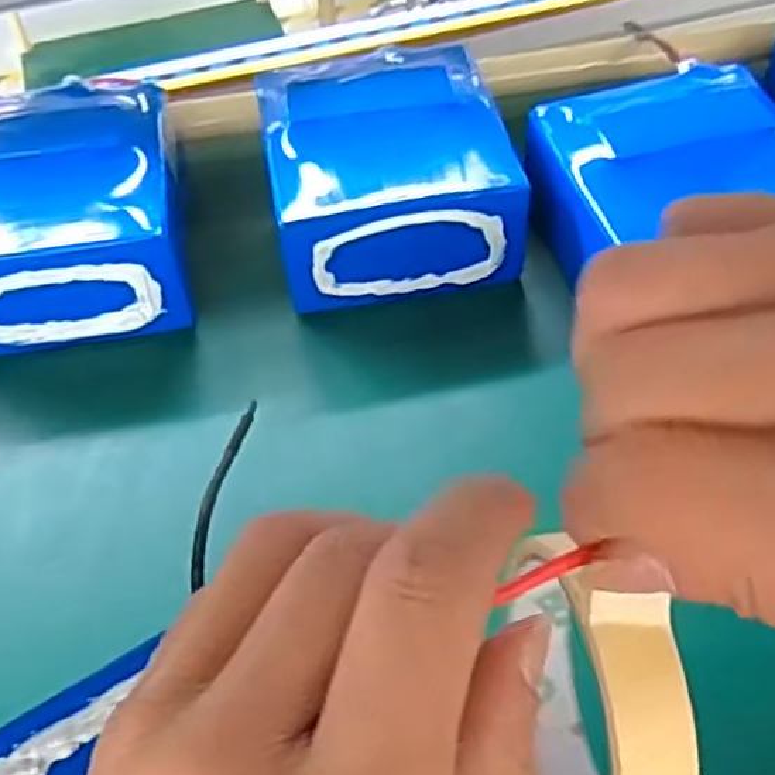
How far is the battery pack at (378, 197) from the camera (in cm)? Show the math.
Opposite edges: (271, 200), (520, 158)
Actual size ~ 15.4 cm
Size in the image = sqrt((520 - 271)**2 + (200 - 158)**2) = 253 px
Focal length ~ 910 px
Depth = focal length * actual size / size in the image = 910 * 15.4 / 253 = 55.4 cm
